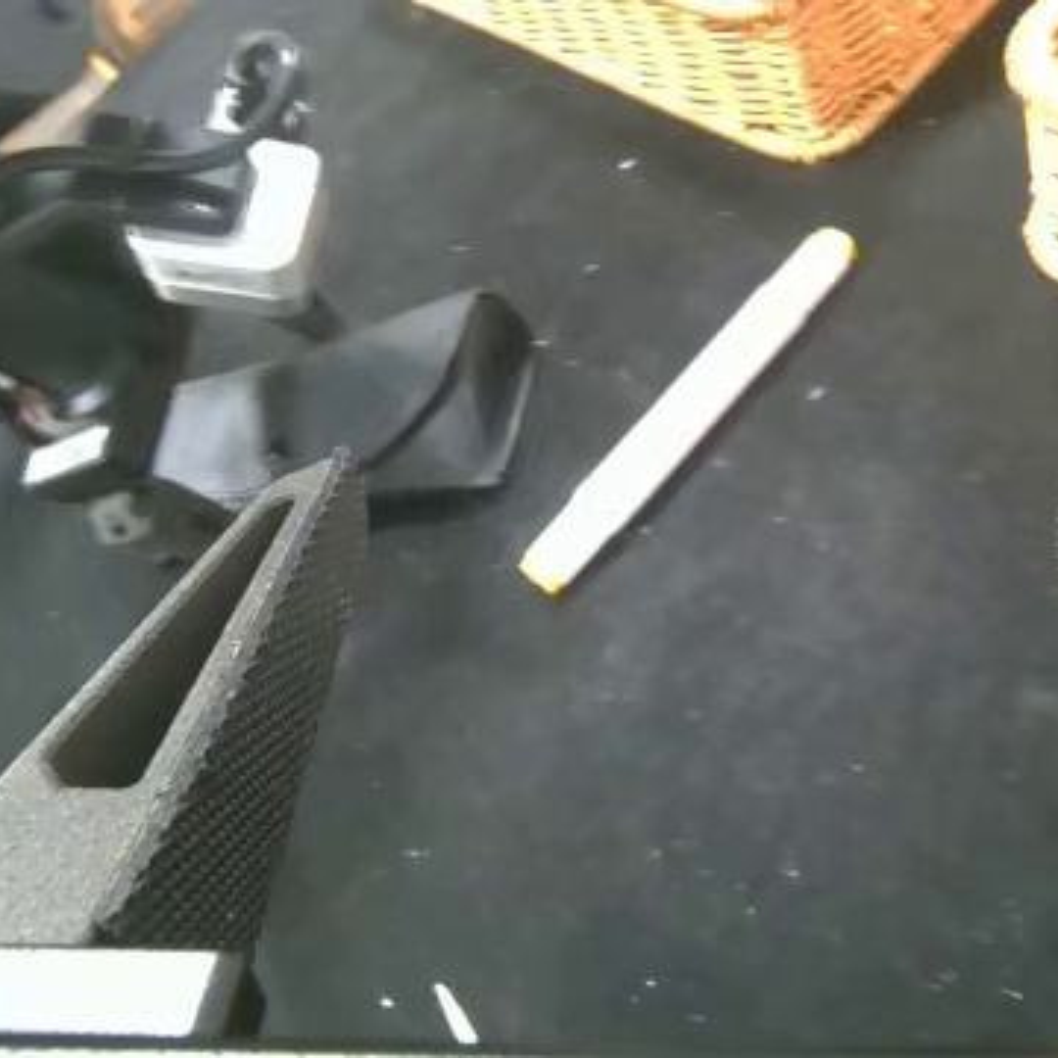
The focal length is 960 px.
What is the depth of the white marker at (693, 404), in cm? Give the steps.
Actual size ≈ 15.5 cm
Edge pixels: (535, 580), (846, 235)
Size in pixels = √((846 - 535)² + (580 - 235)²) = 464 px
Distance = focal length × actual size / size in pixels = 960 × 15.5 / 464 = 32.1 cm
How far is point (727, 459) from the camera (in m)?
0.306
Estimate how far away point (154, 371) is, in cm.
29.0
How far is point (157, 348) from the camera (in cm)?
28.8
